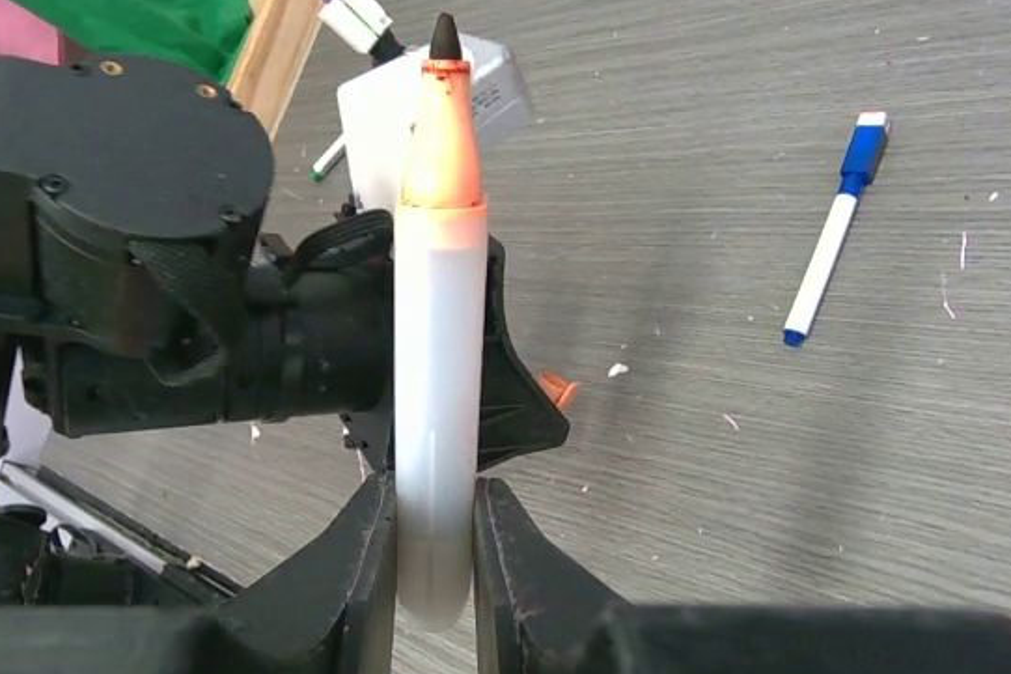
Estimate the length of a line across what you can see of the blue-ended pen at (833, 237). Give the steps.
Physical span ~ 11.0 cm
Opposite edges: (795, 346), (878, 112)
Apparent span = sqrt((878 - 795)**2 + (346 - 112)**2) = 248 px
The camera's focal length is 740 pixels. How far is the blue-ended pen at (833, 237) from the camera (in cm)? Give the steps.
Distance from the camera = focal length * physical span / apparent span = 740 * 11.0 / 248 = 32.8 cm
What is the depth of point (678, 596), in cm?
32.2
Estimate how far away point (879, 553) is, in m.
0.281
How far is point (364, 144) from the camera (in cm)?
23.5
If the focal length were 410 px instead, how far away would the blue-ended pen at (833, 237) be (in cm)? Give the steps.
Distance from the camera = focal length * physical span / apparent span = 410 * 11.0 / 248 = 18.2 cm
